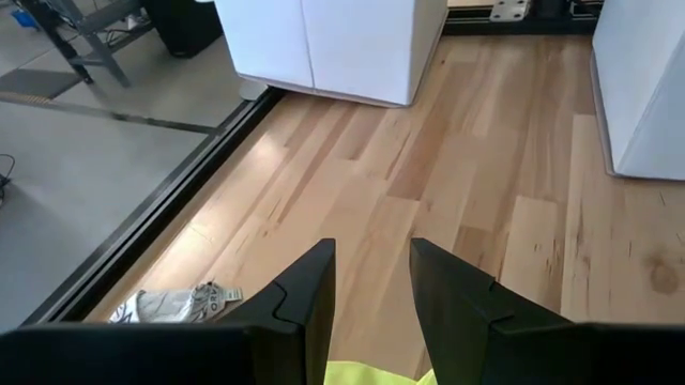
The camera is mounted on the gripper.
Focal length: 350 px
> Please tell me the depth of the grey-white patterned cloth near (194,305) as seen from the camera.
approximately 0.308 m
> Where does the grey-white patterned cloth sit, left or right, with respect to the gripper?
left
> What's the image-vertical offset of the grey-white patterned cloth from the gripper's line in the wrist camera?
0.142 m down
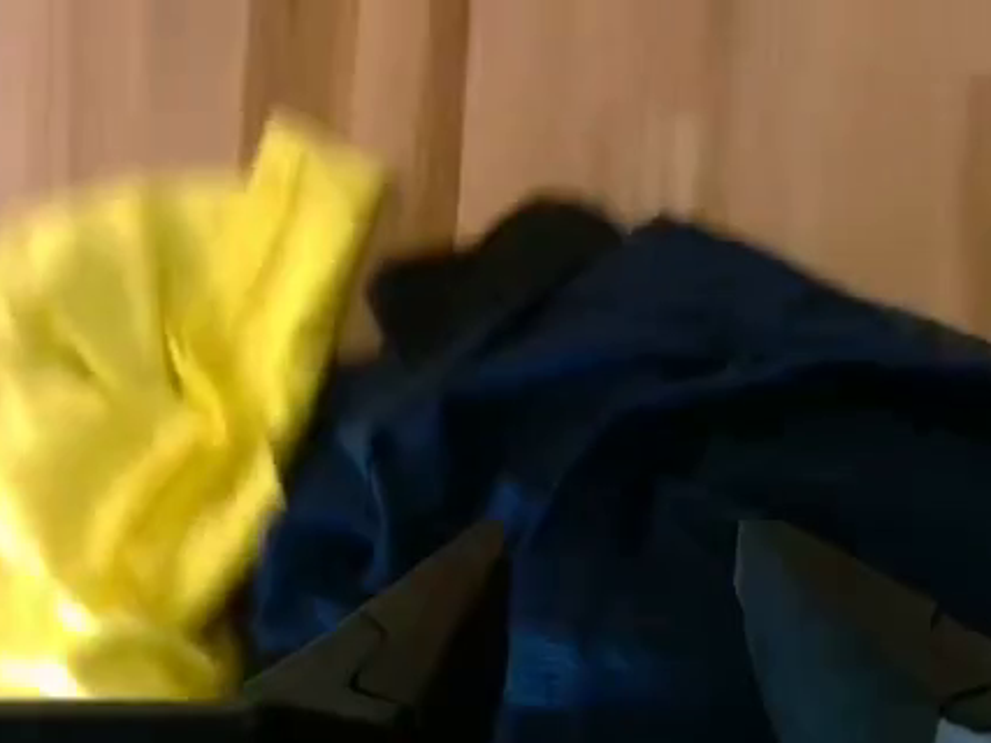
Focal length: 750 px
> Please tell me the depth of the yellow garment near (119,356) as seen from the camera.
approximately 0.261 m
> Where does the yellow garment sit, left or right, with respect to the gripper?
left
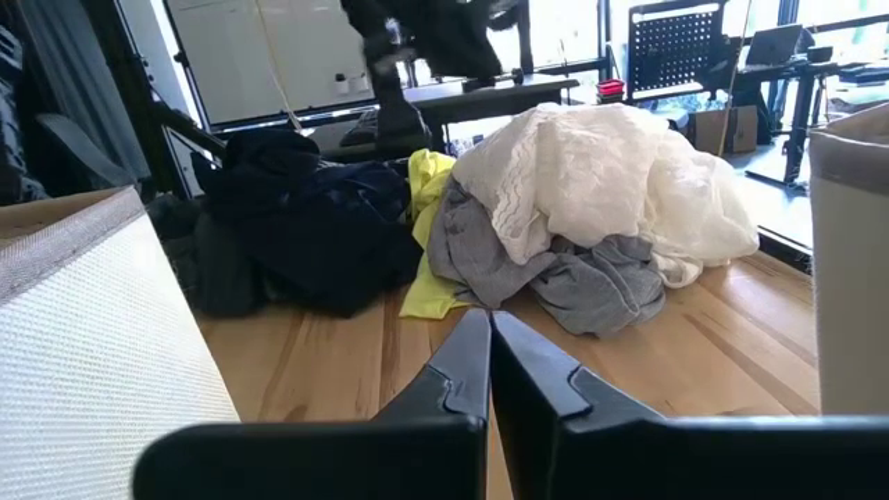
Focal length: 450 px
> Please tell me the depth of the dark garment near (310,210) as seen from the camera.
approximately 0.498 m
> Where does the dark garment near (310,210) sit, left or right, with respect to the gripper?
left
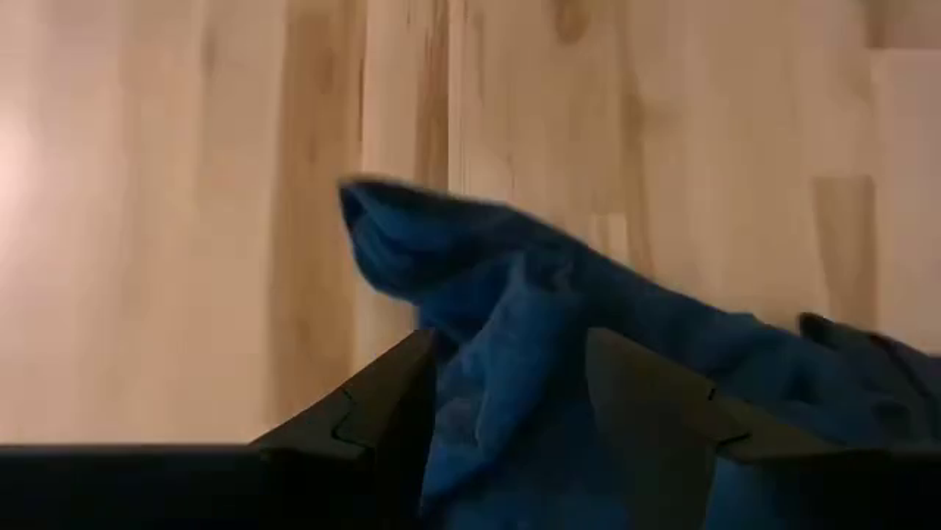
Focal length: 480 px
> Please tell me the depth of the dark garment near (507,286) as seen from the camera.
approximately 0.201 m
